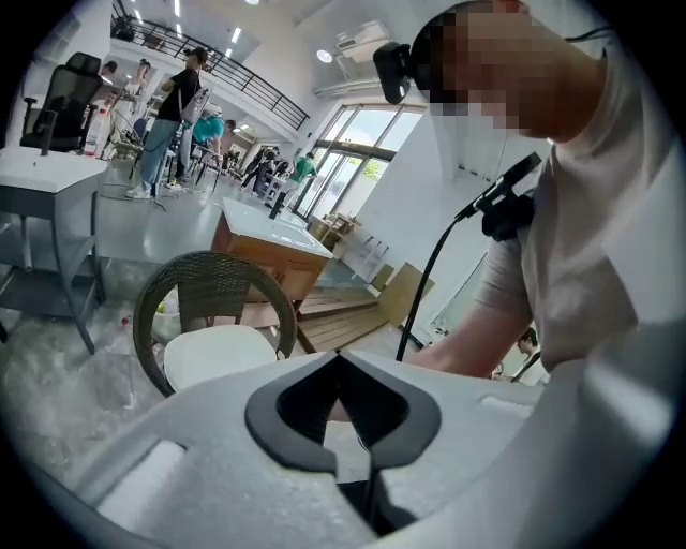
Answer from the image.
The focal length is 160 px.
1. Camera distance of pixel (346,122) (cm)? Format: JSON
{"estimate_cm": 425.3}
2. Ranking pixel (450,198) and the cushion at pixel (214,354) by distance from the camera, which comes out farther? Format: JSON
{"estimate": "pixel (450,198)"}
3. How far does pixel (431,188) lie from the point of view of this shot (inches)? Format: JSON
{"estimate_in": 100.1}
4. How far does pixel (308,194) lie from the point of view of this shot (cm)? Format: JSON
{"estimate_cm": 491.8}
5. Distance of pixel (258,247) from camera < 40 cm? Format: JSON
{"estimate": false}
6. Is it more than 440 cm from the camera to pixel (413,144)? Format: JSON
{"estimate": false}
